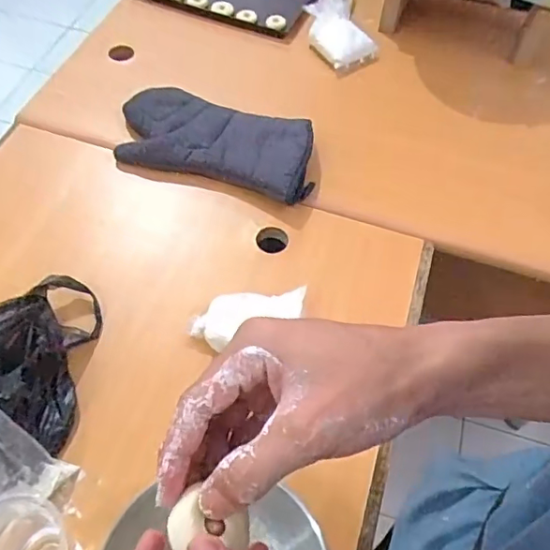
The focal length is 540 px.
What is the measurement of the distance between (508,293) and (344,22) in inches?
24.79

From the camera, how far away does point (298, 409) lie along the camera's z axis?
22.8cm

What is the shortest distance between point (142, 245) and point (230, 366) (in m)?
0.624

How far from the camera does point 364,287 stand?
0.814 m

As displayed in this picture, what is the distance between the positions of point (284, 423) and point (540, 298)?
2.318 ft

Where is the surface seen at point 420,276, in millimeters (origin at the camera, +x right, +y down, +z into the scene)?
(220, 3, 814)

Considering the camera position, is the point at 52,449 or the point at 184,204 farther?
the point at 184,204

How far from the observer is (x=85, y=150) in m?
0.893

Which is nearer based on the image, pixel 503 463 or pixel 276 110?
pixel 503 463

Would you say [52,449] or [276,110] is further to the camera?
[276,110]

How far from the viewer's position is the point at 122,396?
708mm

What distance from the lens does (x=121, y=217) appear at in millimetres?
851

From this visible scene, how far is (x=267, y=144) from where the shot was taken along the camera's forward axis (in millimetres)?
874

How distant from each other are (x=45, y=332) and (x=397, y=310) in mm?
488

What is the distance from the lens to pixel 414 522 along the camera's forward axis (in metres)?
0.518

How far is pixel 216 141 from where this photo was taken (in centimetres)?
87.1

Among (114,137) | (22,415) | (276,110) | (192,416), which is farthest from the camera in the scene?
(276,110)

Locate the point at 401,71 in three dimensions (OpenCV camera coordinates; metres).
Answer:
(0.265, -0.426, 1.123)

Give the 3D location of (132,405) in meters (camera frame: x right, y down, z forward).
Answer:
(-0.188, 0.172, 0.709)

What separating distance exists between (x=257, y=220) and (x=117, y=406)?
1.138 feet

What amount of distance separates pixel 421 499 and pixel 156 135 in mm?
674

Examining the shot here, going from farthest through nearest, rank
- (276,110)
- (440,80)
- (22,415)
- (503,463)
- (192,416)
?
(276,110) → (440,80) → (22,415) → (503,463) → (192,416)

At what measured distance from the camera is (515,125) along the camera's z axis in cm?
105.7
